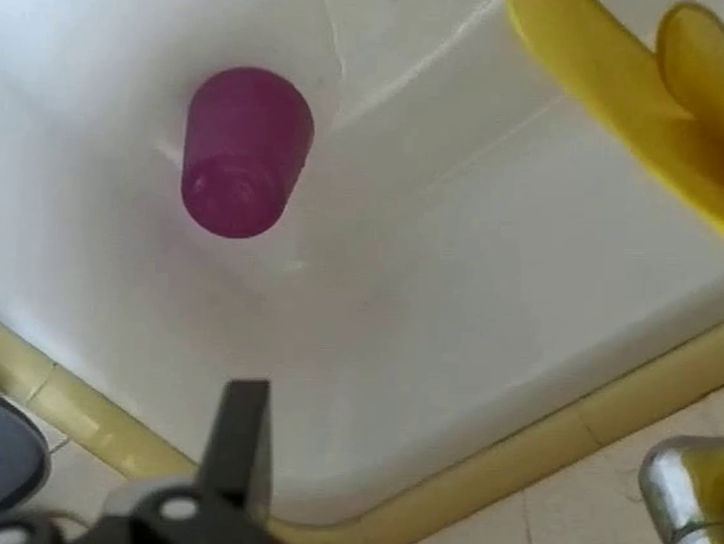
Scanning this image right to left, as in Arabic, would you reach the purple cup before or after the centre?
after
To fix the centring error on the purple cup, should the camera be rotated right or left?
left
